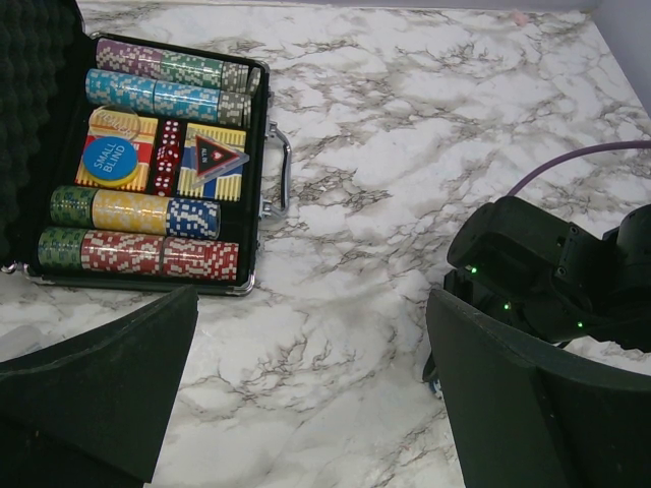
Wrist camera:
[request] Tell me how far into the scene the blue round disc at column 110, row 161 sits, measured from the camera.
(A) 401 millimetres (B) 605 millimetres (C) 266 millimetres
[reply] A
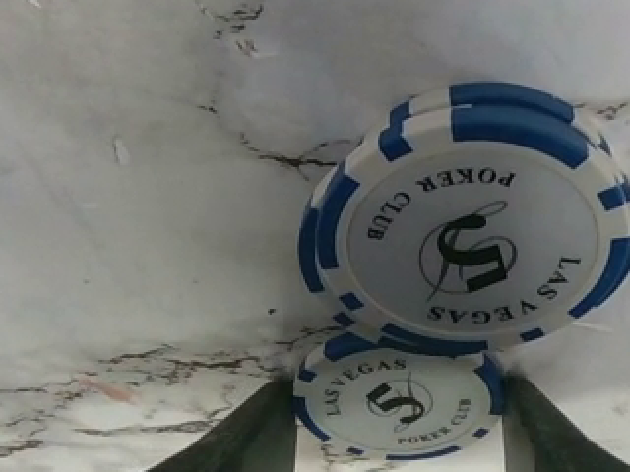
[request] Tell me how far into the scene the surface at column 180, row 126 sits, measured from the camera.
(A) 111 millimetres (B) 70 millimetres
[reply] A
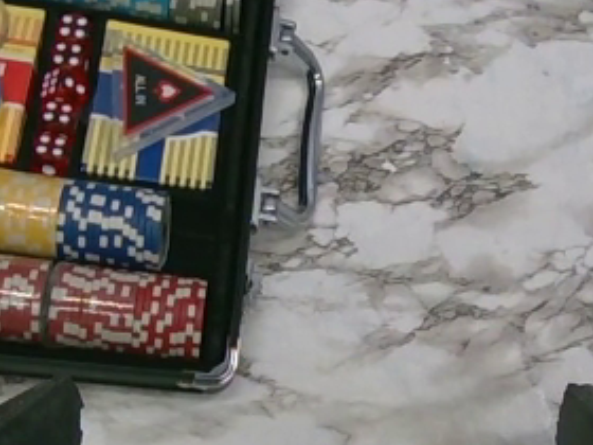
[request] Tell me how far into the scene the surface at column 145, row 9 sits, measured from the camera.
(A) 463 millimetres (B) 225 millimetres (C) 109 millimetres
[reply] A
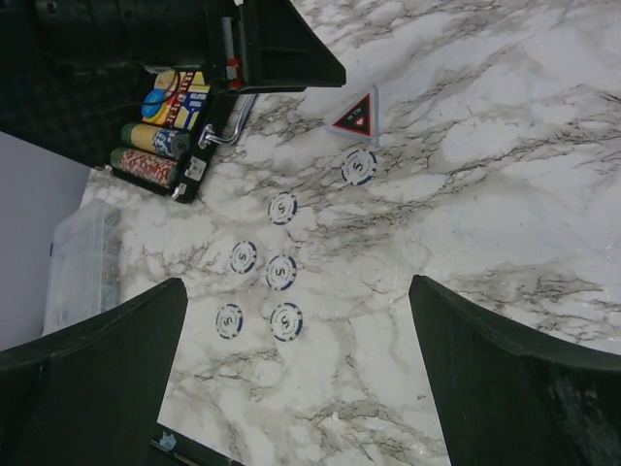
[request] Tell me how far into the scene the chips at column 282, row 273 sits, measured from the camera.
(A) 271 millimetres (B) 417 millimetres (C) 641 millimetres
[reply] B
